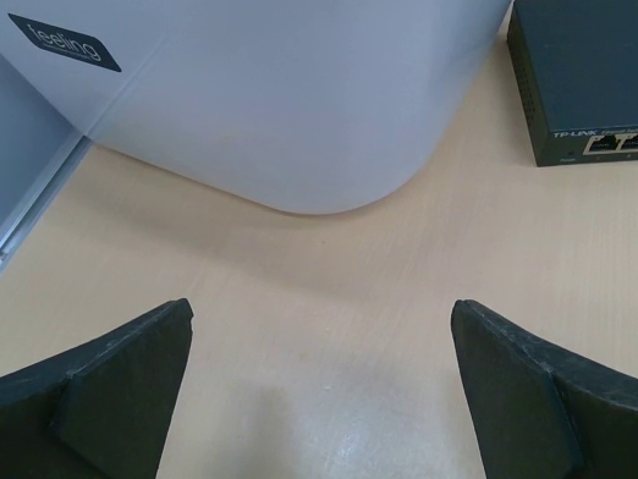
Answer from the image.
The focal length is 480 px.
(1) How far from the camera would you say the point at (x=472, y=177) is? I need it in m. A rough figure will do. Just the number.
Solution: 0.24
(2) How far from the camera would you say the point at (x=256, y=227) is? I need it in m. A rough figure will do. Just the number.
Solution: 0.24
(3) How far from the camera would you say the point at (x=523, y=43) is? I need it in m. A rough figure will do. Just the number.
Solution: 0.25
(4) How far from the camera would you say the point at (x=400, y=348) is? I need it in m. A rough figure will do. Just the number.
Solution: 0.20
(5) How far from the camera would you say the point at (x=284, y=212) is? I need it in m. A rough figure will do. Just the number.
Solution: 0.25
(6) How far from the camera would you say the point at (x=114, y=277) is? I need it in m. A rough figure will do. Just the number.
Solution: 0.24
